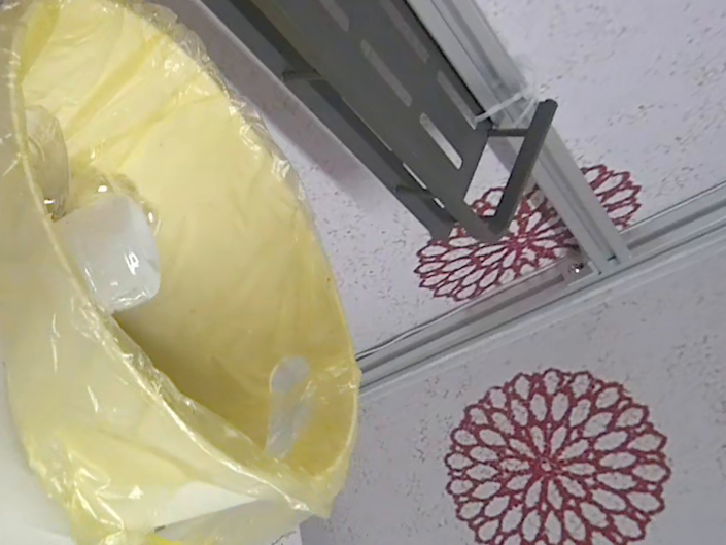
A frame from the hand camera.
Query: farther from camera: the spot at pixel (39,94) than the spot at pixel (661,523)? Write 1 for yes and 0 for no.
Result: 0
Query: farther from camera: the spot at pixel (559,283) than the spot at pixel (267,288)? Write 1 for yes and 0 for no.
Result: 1
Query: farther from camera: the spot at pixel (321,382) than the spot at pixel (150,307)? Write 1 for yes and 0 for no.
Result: 0
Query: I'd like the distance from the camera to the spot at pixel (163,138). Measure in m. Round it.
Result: It's roughly 0.46m from the lens.
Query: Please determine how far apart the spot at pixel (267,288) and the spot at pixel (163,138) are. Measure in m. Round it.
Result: Estimated: 0.12m.
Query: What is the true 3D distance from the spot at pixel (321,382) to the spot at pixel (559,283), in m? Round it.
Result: About 0.55m, straight-line.
